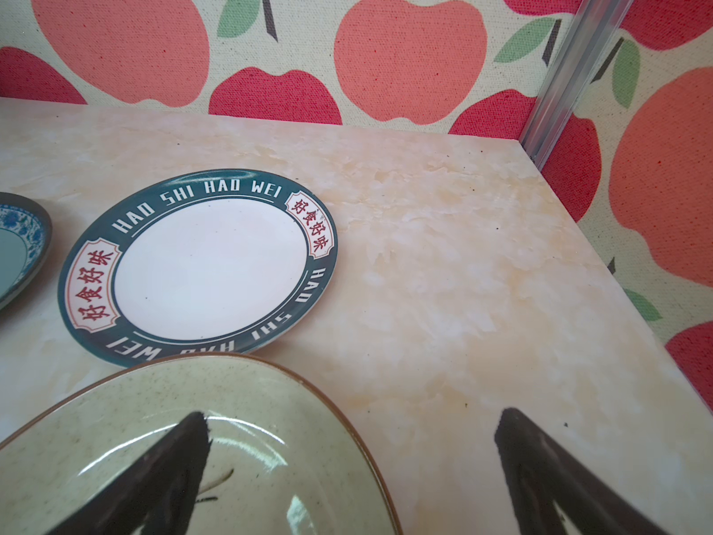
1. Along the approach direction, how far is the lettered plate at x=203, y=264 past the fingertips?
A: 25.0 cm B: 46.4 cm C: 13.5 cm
C
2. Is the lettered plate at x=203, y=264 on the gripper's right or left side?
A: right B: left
B
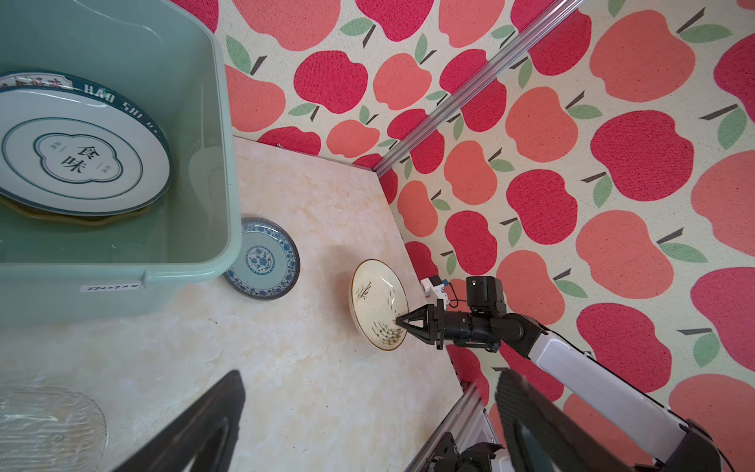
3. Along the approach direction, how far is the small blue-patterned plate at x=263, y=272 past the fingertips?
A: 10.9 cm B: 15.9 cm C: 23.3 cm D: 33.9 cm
D
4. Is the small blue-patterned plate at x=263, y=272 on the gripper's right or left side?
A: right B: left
B
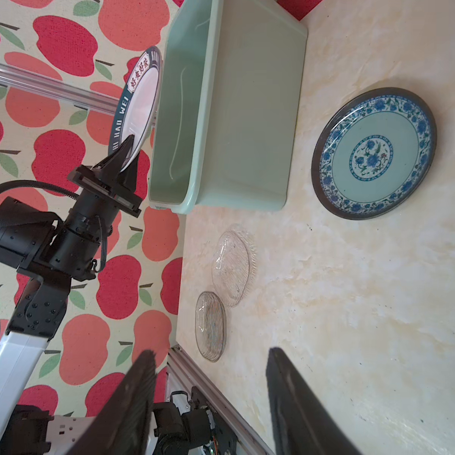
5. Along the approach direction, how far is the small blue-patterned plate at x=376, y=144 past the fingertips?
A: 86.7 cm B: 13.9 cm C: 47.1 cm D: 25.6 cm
D
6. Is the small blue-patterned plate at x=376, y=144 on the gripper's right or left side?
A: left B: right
B
